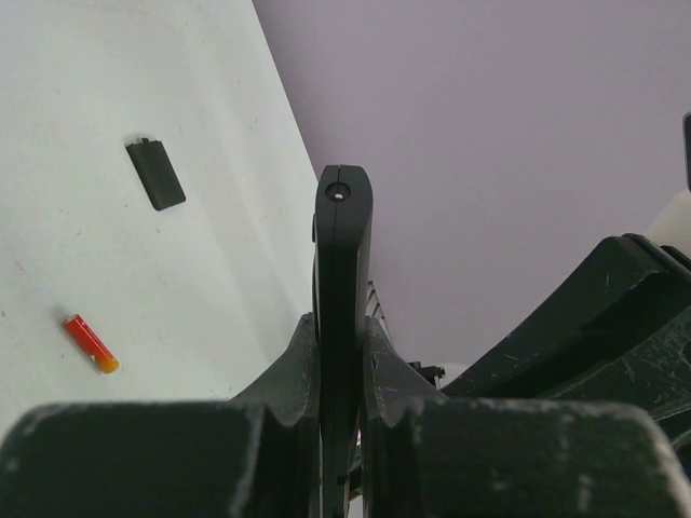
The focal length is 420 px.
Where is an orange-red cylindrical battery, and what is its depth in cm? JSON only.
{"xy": [76, 326], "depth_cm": 25.4}
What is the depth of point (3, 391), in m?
0.22
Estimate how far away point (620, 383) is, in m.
0.13
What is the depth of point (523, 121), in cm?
65.1
